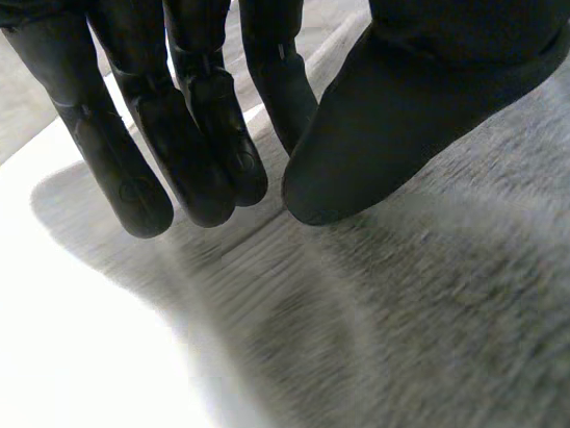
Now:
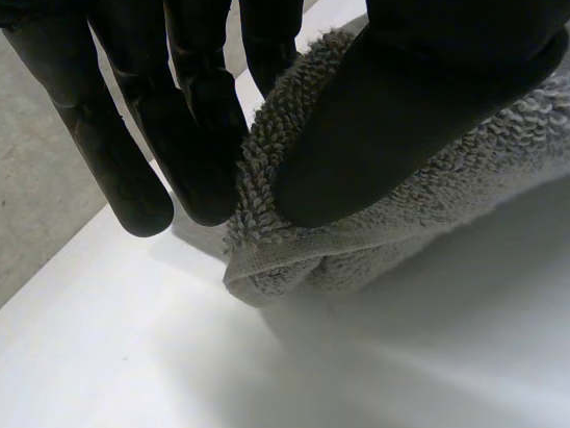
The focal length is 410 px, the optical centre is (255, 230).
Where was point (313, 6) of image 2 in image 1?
out of view
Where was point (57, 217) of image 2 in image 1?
out of view
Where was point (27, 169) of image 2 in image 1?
out of view
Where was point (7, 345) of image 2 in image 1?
out of view
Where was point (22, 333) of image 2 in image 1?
out of view
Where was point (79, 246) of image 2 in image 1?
out of view
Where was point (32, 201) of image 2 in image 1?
out of view
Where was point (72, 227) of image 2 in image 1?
out of view
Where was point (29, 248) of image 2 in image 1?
out of view
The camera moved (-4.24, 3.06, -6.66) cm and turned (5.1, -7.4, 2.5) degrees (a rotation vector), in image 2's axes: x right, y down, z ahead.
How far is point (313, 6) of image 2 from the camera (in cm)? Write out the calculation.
Match in image 1: out of view, so can't triangulate
Estimated depth ~ 82.0 cm
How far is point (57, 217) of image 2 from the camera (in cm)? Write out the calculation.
Match in image 1: out of view, so can't triangulate
Estimated depth ~ 60.6 cm
